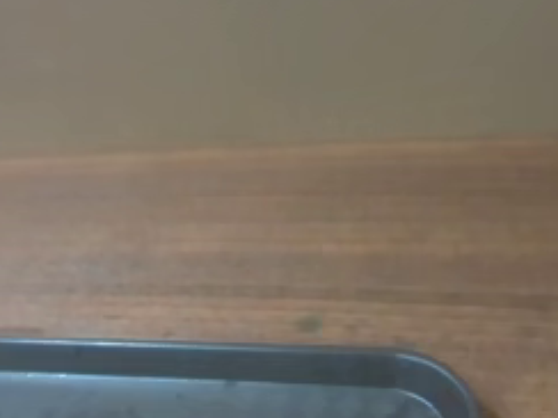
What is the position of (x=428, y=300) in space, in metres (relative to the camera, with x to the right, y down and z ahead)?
(0.088, 0.053, 0.433)

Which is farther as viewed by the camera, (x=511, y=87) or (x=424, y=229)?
(x=511, y=87)

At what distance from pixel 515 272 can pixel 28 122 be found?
505 millimetres

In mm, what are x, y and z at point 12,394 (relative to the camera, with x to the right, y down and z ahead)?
(-146, 101, 423)

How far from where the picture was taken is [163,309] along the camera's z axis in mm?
476

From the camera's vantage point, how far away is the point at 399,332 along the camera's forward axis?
0.412m

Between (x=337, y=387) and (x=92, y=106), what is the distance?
430mm

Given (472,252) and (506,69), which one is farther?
(506,69)

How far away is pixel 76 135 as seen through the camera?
73.2cm

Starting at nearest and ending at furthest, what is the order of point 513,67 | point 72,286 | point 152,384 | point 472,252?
point 152,384 → point 472,252 → point 72,286 → point 513,67

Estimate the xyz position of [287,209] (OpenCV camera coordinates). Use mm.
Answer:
(7, -1, 565)

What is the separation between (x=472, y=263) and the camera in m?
0.457

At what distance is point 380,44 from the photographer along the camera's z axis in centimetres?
59.7

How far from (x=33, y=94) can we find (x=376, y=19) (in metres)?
0.343

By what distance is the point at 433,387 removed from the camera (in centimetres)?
35.9

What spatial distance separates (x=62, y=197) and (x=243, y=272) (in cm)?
23.6

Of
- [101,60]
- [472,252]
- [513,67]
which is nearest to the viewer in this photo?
[472,252]

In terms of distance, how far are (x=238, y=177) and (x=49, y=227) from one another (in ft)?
0.521

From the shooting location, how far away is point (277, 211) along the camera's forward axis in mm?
565

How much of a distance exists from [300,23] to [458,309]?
293 mm

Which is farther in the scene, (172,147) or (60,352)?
(172,147)

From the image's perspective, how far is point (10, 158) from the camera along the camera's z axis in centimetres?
76.9

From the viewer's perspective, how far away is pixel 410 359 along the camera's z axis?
0.372m
